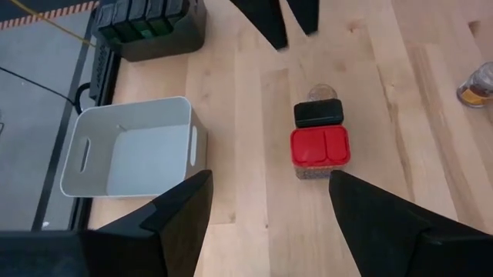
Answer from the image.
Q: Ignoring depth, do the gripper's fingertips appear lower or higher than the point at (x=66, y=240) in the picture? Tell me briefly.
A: The gripper's fingertips are higher in the picture.
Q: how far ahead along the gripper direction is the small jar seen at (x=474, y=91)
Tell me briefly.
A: 0.227 m from the fingertips.
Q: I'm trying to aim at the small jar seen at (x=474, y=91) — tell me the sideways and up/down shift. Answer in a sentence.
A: Jog 0.282 m right and 0.006 m up.
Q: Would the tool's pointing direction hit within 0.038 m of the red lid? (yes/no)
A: no
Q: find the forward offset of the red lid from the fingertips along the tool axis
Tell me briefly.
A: Around 0.173 m to go.
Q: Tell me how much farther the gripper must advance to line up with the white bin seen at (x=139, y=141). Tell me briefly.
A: The white bin: 0.313 m.
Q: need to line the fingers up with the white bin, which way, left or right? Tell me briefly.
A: Left, I think.
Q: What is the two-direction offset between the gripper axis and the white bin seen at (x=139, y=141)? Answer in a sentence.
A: Go 0.203 m left and 0.096 m down.
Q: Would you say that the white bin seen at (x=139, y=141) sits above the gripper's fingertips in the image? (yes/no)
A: Yes.
